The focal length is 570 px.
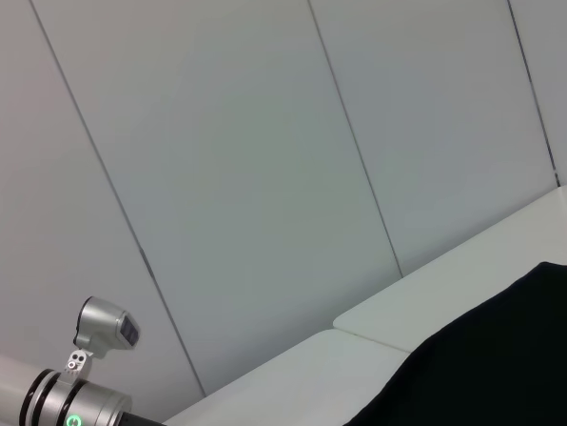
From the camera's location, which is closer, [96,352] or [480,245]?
[96,352]

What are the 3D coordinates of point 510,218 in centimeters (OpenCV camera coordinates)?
(41.1, 1.0, 104.8)

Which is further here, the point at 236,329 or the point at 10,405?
the point at 236,329

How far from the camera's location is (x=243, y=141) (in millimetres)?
877

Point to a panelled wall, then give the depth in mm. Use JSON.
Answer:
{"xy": [263, 162], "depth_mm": 891}

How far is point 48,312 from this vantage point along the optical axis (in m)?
0.793

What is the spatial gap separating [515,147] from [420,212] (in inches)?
9.26

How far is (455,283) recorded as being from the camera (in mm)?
864

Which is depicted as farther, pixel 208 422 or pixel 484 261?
pixel 484 261

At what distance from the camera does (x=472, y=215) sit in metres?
1.054

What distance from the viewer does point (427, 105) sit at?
995mm

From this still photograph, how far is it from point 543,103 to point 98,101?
789mm

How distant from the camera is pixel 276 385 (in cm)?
76.3

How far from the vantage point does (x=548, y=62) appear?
3.403 feet

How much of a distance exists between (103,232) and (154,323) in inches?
6.07

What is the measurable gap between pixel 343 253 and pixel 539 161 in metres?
0.446

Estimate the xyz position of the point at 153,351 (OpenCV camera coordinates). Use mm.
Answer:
(-191, 203, 851)

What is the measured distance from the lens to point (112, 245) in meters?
0.819
